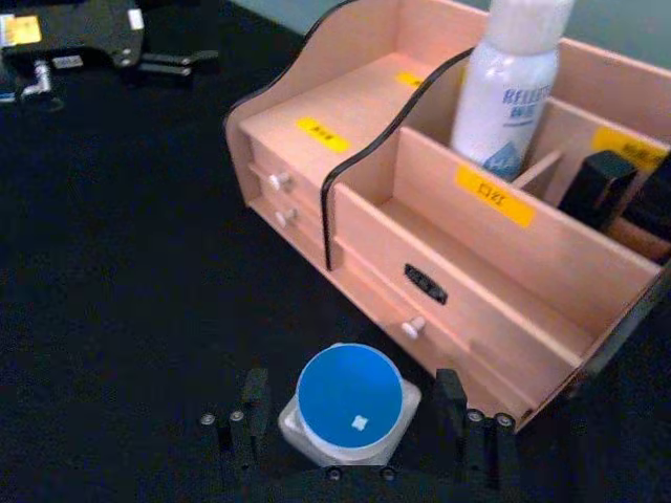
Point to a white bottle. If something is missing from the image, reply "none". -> (509,93)
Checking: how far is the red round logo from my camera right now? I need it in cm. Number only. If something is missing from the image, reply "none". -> none
